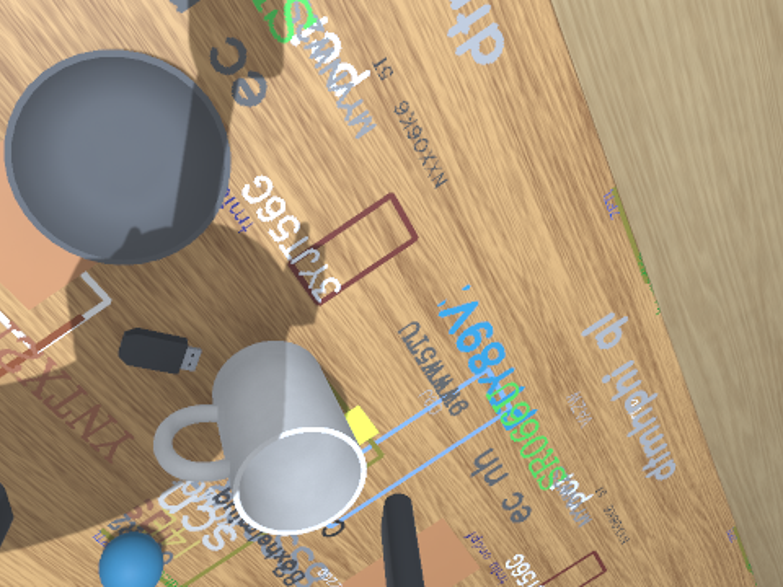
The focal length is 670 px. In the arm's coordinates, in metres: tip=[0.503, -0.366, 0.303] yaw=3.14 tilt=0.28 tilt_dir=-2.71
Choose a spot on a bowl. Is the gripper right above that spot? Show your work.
Bowl: at (118, 157)
Spot straight below the gripper: (149, 162)
Gap right in the picture ~ -0.014 m
Gap up in the picture ~ 0.003 m
Picture right, in the arm's axes = (cos(yaw), sin(yaw)) = (cos(3.14), sin(3.14)) = (-1.000, 0.002)
Picture up, in the arm's axes = (-sin(yaw), cos(yaw)) = (-0.002, -1.000)
Move = gap right * picture right + gap up * picture up = -0.014 * (-1.000, 0.002) + 0.003 * (-0.002, -1.000) = (0.014, -0.003) m
New position = tip + move = (0.503, -0.366) + (0.014, -0.003) = (0.517, -0.369) m
Distance to move = sqrt(0.014**2 + (-0.003)**2) = 0.014 m
Lined up (within 0.02 m)? 0.014 < 0.02, so yes
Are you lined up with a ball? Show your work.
Ball: at (131, 561)
Spot straight below the gripper: (149, 162)
Gap right in the picture ~ -0.027 m
Gap up in the picture ~ -0.237 m
Picture right, in the arm's axes = (cos(yaw), sin(yaw)) = (cos(3.14), sin(3.14)) = (-1.000, 0.002)
Picture up, in the arm's axes = (-sin(yaw), cos(yaw)) = (-0.002, -1.000)
Move = gap right * picture right + gap up * picture up = -0.027 * (-1.000, 0.002) + (-0.237) * (-0.002, -1.000) = (0.027, 0.237) m
New position = tip + move = (0.503, -0.366) + (0.027, 0.237) = (0.530, -0.129) m
Distance to move = sqrt(0.027**2 + 0.237**2) = 0.239 m
Lined up (within 0.02 m)? 0.239 >= 0.02, so no
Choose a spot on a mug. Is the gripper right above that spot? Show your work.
Mug: at (263, 413)
Spot straight below the gripper: (149, 162)
Gap right in the picture ~ 0.047 m
Gap up in the picture ~ -0.115 m
Picture right, in the arm's axes = (cos(yaw), sin(yaw)) = (cos(3.14), sin(3.14)) = (-1.000, 0.002)
Picture up, in the arm's axes = (-sin(yaw), cos(yaw)) = (-0.002, -1.000)
Move = gap right * picture right + gap up * picture up = 0.047 * (-1.000, 0.002) + (-0.115) * (-0.002, -1.000) = (-0.047, 0.115) m
New position = tip + move = (0.503, -0.366) + (-0.047, 0.115) = (0.456, -0.251) m
Distance to move = sqrt((-0.047)**2 + 0.115**2) = 0.124 m
Lined up (within 0.02 m)? 0.124 >= 0.02, so no
